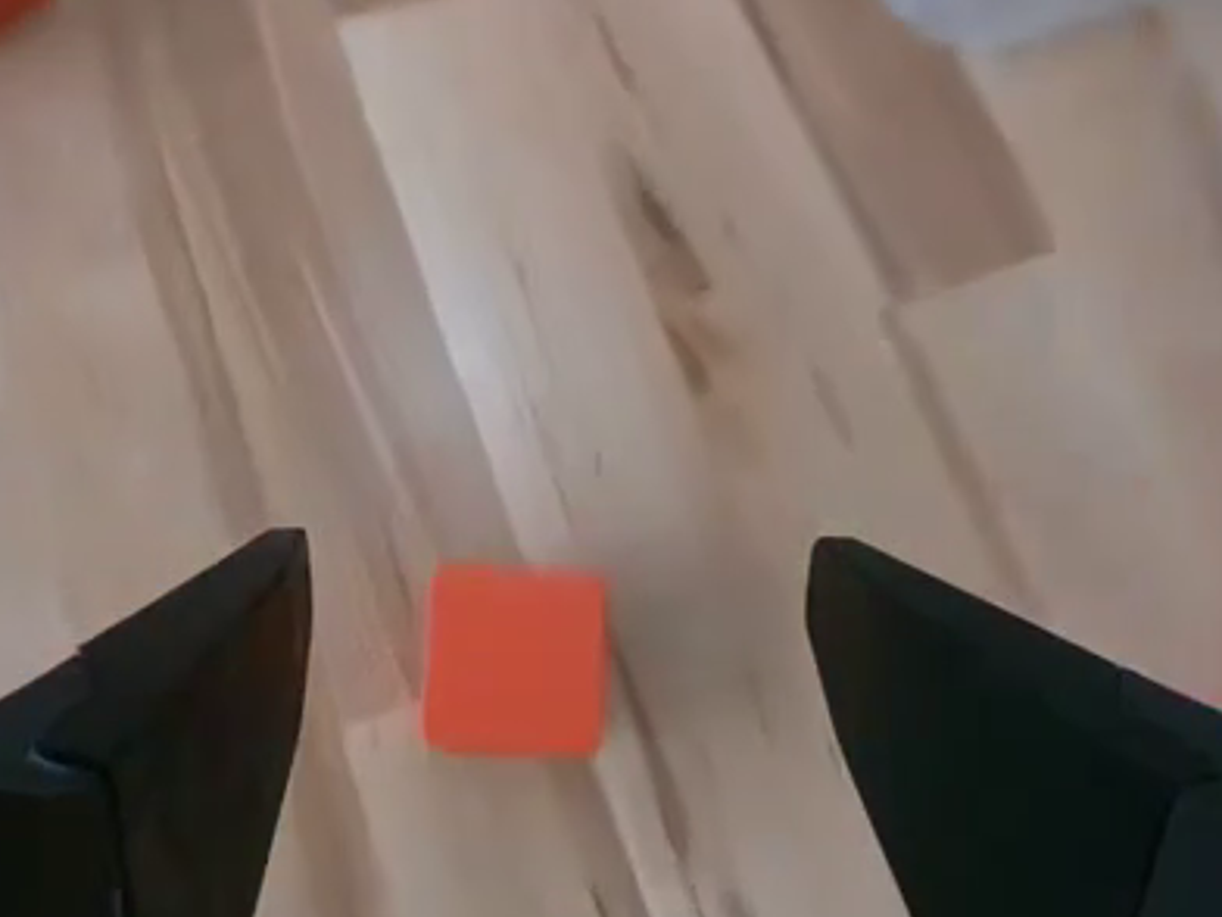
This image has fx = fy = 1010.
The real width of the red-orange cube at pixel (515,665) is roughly 0.03 m.
